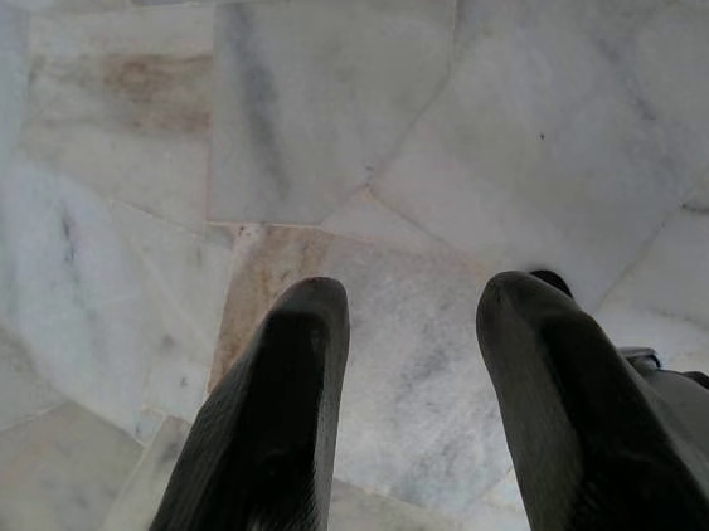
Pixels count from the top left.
Depth comparison of the spot at (98, 447) and the spot at (645, 120): the farther is the spot at (98, 447).
The spot at (589, 239) is at a depth of 62.5 cm.
Judging by eye, the spot at (345, 83) is 69.7 cm from the camera.
Between the spot at (103, 235) and the spot at (351, 249), the more distant from the lens is the spot at (103, 235).
The distance from the camera to the spot at (503, 29) is 64.3 cm.
Between the spot at (345, 83) and the spot at (589, 239), the distance is 38.1 cm.
distance from the spot at (351, 249) to the spot at (645, 120) is roughly 40.3 cm
